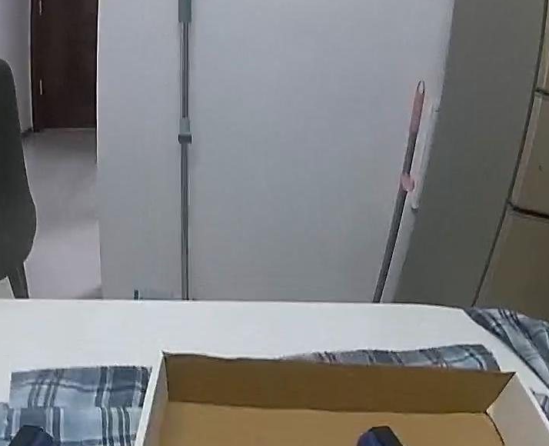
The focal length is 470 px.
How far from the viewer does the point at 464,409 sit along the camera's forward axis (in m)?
0.291

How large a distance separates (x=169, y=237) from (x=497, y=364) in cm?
114.7

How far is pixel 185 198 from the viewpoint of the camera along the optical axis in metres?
1.336

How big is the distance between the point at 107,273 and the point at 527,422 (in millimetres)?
1351

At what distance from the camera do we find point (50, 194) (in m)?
2.583

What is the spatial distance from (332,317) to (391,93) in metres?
1.030

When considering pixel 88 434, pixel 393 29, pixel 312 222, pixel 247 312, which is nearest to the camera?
pixel 88 434

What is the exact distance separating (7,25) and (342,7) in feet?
9.558

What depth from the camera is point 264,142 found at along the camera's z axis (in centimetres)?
130.7

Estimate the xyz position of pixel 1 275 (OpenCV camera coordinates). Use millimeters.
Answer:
(-635, 106, 972)

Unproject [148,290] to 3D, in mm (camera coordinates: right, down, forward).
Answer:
(-401, 211, 1457)

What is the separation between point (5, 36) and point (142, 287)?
2.722 metres

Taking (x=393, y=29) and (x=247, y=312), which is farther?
(x=393, y=29)

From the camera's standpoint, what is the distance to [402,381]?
0.277 metres

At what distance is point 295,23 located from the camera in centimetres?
118.8

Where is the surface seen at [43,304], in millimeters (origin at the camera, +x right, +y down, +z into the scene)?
(-192, 64, 357)

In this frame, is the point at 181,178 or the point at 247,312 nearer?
the point at 247,312

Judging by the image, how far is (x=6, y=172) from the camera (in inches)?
34.91

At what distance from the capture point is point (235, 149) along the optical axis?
1308 millimetres

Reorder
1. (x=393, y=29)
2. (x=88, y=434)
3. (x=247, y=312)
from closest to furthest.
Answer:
(x=88, y=434)
(x=247, y=312)
(x=393, y=29)

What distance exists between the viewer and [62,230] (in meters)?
2.205

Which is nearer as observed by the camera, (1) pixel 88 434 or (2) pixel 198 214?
(1) pixel 88 434

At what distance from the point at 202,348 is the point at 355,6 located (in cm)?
112.3
